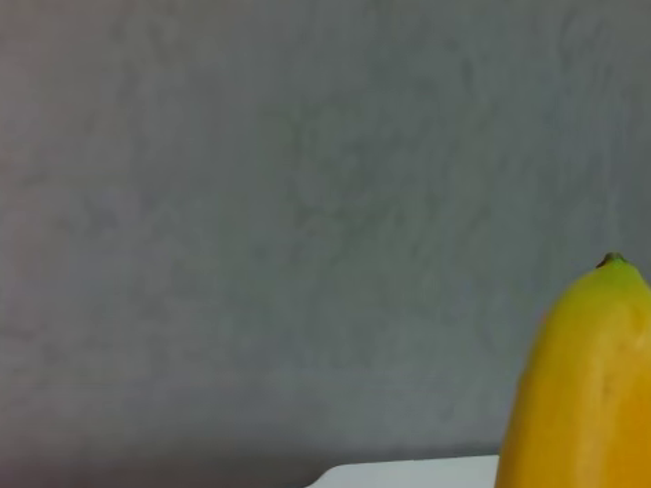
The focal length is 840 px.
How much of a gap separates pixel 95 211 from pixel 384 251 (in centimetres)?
20.4

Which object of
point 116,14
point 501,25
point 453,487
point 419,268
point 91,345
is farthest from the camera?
point 453,487

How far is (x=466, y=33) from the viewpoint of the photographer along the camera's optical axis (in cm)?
53.8

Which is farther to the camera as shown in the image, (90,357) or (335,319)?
(335,319)

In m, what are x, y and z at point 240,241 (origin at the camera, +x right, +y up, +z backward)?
(-0.052, 0.001, -0.516)

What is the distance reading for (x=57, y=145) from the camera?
0.436m

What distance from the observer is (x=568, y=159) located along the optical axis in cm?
63.6

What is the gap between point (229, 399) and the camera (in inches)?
22.14

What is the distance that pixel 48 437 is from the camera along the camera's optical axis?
50.2cm

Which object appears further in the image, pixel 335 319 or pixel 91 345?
pixel 335 319

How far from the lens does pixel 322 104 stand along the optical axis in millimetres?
506

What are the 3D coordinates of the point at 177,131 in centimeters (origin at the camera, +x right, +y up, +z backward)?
(-8.1, 6.2, -46.7)

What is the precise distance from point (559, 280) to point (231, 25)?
371 mm

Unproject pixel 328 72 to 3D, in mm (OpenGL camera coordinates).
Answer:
(2, 102, -499)

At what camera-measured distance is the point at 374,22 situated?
0.501 meters

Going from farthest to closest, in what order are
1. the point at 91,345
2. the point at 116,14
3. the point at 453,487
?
the point at 453,487, the point at 91,345, the point at 116,14

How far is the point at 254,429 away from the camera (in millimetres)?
586

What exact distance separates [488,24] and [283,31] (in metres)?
0.148

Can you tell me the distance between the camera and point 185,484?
0.573 m

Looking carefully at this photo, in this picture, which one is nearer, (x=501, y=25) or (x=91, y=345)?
(x=91, y=345)

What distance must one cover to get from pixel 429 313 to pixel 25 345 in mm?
290

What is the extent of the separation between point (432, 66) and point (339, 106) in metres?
0.070

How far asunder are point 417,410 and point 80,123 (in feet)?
1.191
